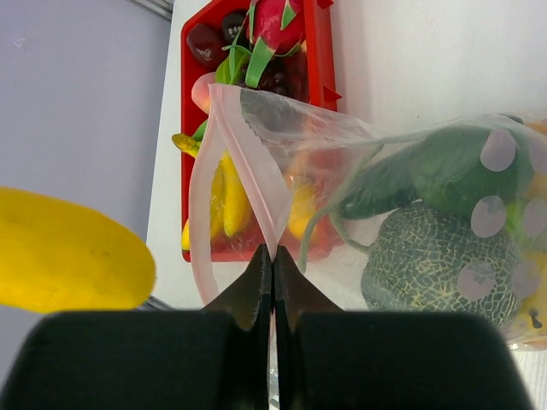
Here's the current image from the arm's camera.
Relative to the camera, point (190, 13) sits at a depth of 750 mm.
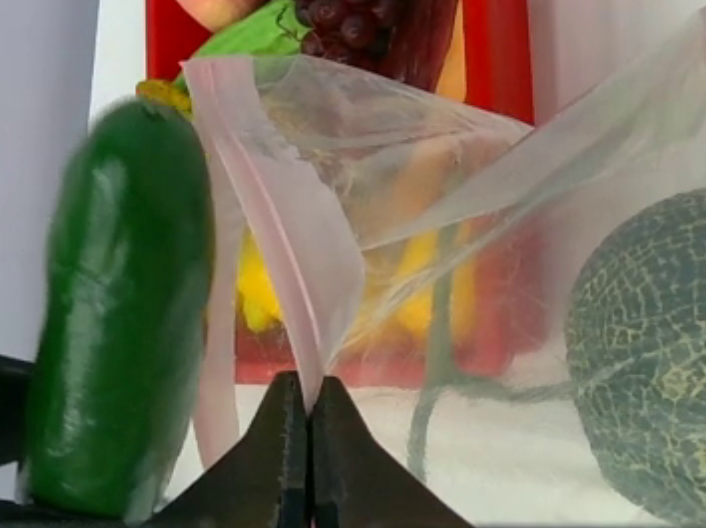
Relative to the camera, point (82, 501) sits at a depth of 178 mm.
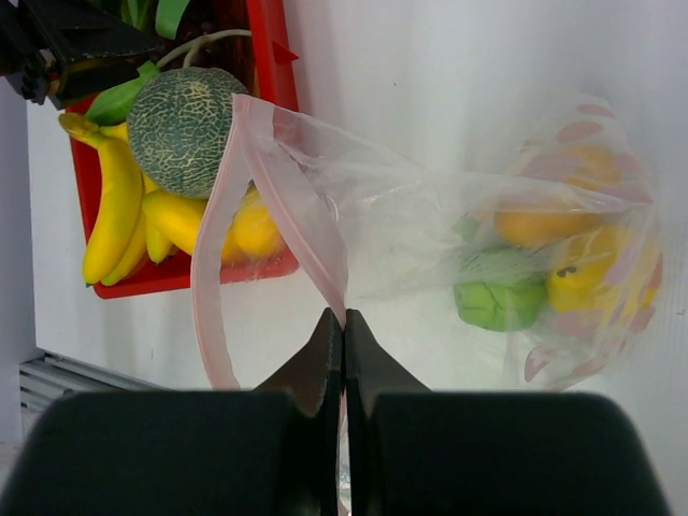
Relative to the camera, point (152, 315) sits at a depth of 572 mm.
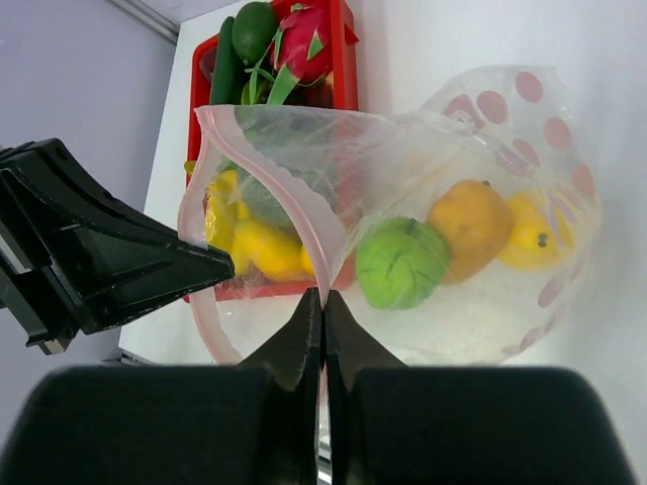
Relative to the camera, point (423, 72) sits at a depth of 512 mm.
